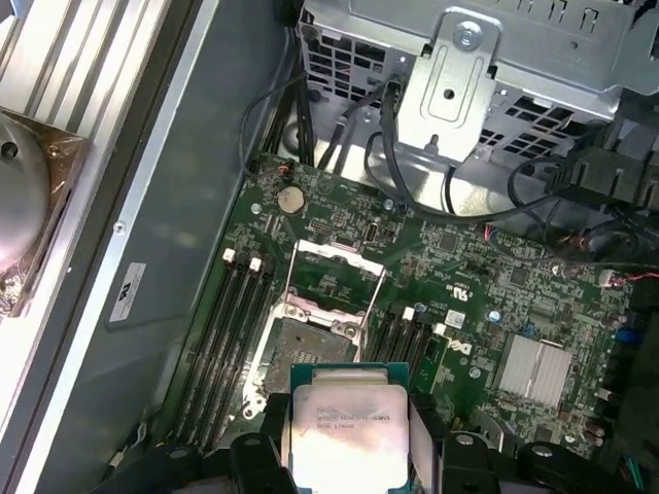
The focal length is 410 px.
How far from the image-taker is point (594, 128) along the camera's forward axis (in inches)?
9.61

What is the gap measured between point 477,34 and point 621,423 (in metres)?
0.276

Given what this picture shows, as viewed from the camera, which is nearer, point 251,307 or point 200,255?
point 200,255

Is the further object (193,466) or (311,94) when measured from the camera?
(311,94)

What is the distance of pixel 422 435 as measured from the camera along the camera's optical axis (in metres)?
0.130

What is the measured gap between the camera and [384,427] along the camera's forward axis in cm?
15.0

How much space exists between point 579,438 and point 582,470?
249mm

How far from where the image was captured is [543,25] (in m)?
0.235

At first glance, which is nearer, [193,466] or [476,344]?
[193,466]

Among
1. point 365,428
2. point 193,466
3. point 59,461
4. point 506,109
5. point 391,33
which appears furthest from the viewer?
point 506,109

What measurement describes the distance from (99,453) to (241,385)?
0.098 meters

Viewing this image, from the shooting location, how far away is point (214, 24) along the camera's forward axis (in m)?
0.174

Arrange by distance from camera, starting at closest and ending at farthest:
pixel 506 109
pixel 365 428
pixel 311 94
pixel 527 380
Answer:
pixel 365 428 < pixel 506 109 < pixel 527 380 < pixel 311 94

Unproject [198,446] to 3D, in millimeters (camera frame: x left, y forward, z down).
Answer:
(94, 297, 142)

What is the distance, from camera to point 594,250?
304 millimetres

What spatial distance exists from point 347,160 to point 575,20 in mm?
170

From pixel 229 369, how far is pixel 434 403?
7.78 inches

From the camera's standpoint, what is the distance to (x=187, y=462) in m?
0.101

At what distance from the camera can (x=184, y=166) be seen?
0.204m

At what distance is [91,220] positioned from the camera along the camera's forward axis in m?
0.162

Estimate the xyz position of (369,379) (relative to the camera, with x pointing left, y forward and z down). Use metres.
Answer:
(-0.016, 0.159, 0.050)

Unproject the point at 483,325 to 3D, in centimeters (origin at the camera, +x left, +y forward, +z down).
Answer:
(-11.6, 30.3, 5.5)

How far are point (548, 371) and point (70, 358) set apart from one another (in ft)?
0.965
